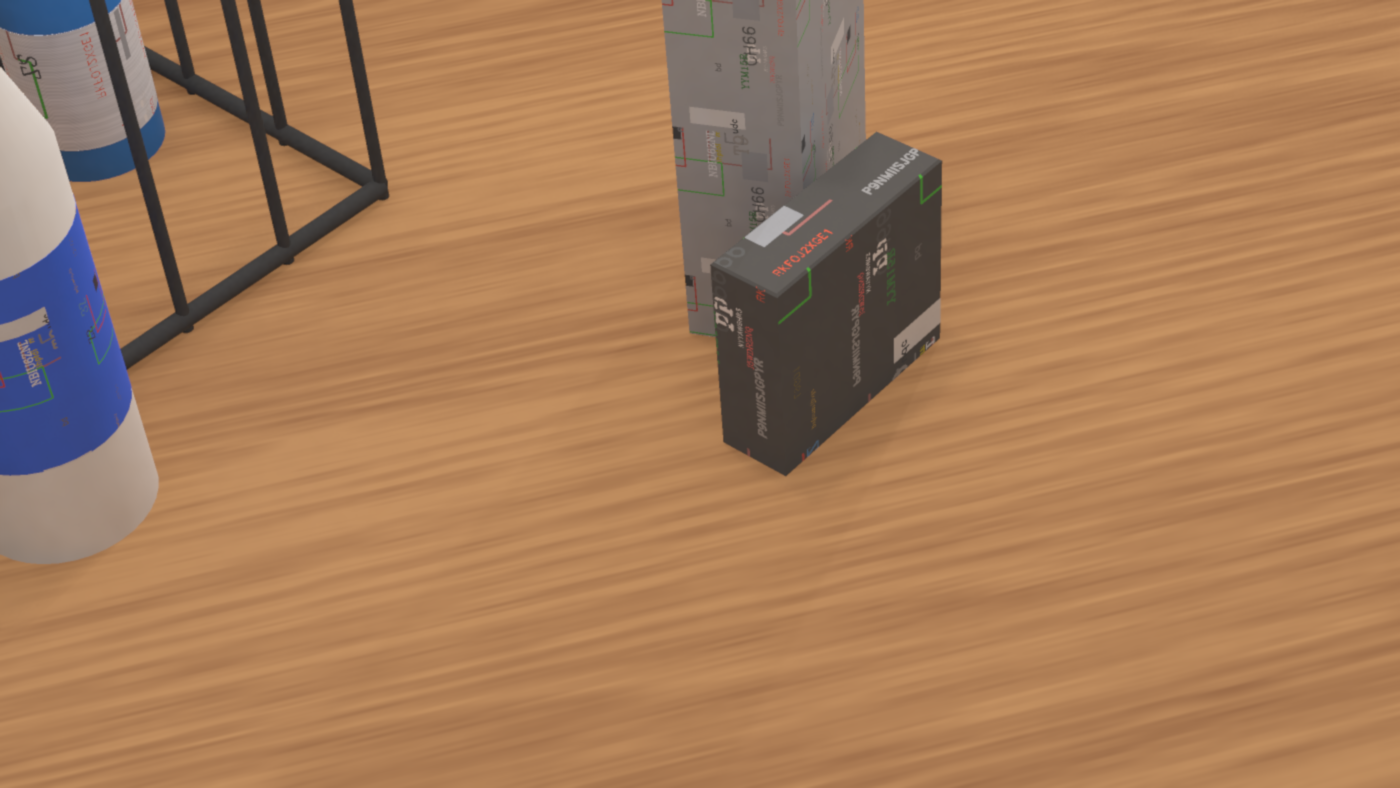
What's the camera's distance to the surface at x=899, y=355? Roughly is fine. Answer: About 79 centimeters.
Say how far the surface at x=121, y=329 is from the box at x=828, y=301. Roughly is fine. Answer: About 27 centimeters.
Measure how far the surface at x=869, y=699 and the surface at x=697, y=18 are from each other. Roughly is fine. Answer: About 21 centimeters.
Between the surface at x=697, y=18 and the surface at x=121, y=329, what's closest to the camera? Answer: The surface at x=697, y=18.
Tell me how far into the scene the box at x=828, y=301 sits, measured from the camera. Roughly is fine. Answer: About 74 centimeters.
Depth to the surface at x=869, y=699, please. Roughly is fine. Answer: About 70 centimeters.
